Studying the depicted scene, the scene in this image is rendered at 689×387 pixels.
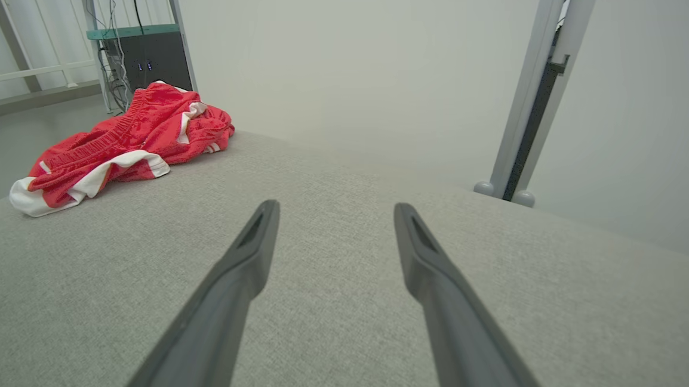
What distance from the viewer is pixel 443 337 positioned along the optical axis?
0.219ft

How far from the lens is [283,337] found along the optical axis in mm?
188

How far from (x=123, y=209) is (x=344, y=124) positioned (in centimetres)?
55.0

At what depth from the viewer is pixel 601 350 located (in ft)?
0.592

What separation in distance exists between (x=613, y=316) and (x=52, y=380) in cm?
38.0

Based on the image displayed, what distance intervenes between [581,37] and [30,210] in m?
0.792

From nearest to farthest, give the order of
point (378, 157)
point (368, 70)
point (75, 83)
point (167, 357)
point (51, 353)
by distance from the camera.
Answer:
point (167, 357), point (51, 353), point (368, 70), point (378, 157), point (75, 83)

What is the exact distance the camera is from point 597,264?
254 mm

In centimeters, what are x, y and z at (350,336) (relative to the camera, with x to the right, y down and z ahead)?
(0.4, 9.3, 18.9)

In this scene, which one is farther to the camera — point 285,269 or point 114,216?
point 114,216

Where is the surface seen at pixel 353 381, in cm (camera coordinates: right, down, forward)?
(0.5, 10.8, 16.5)

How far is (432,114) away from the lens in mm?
632

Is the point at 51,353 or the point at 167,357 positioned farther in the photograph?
the point at 51,353

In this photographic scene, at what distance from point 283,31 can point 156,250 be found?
2.212 feet

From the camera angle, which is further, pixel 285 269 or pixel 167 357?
pixel 285 269

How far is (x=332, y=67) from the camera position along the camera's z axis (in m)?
0.713

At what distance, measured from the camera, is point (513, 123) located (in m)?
0.560

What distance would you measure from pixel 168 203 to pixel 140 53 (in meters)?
1.982

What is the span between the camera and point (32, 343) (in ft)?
0.618

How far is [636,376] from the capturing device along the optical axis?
166mm

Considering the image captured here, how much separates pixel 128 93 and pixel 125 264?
2.139m

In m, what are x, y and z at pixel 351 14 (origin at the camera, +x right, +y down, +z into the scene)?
(0.015, -0.391, 0.633)

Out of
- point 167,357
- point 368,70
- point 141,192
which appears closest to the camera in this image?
point 167,357
